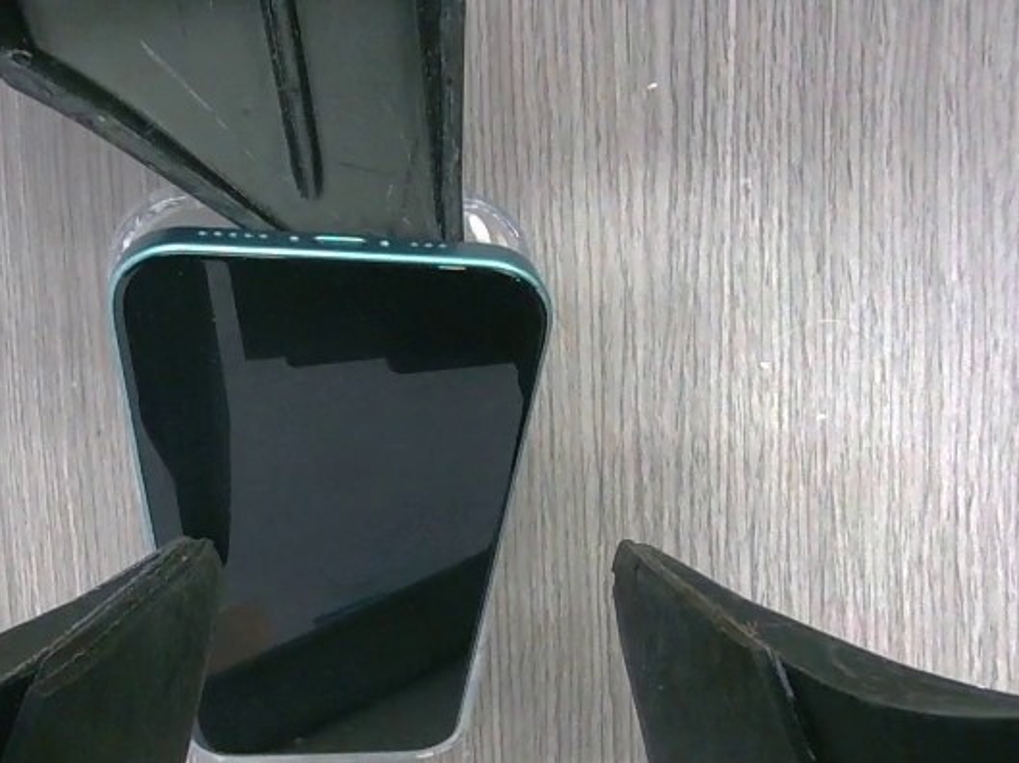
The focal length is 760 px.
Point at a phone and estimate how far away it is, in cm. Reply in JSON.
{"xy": [330, 386], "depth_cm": 12.2}
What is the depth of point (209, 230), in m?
0.110
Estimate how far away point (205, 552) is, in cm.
13.9
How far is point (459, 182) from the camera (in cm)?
11.8
